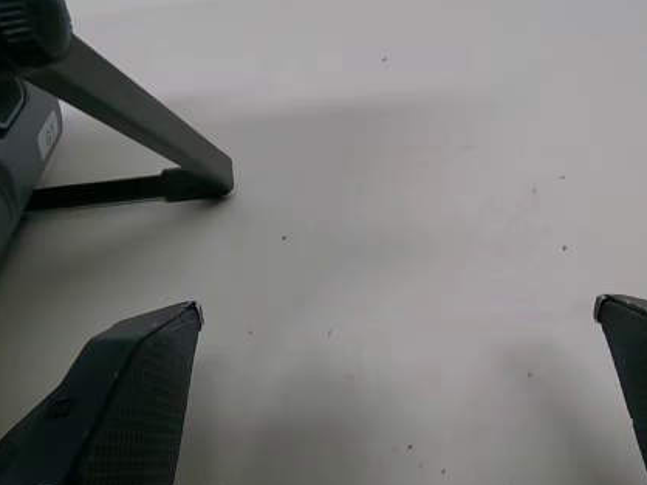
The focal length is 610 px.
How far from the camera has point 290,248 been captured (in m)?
0.165

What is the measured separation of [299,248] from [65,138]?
0.109 meters

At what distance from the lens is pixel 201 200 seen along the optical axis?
18.6 centimetres

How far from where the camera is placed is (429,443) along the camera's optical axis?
119mm

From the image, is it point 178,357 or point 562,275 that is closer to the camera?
point 178,357

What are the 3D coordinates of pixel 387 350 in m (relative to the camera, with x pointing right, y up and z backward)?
(0.015, -0.025, -0.137)

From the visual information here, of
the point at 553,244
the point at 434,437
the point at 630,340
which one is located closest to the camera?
the point at 630,340

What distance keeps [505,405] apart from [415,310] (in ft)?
0.104

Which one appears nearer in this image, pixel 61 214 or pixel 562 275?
pixel 562 275

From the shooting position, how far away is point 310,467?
0.118 m

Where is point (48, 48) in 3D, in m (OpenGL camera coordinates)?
(-0.041, 0.029, -0.092)

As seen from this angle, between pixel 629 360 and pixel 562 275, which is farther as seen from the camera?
pixel 562 275

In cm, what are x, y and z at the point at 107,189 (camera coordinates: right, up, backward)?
(-6.8, 1.6, -19.3)

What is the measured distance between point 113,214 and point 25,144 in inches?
1.30

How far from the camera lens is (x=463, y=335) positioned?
0.137m

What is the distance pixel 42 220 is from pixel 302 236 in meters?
0.086

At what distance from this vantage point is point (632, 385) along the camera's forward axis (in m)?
0.091

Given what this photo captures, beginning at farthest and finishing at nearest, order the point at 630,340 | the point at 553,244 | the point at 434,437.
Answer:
the point at 553,244 > the point at 434,437 > the point at 630,340

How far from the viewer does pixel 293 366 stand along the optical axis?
136 millimetres

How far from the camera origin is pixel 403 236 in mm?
164

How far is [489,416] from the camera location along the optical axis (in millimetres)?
121

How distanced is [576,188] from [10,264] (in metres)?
0.163
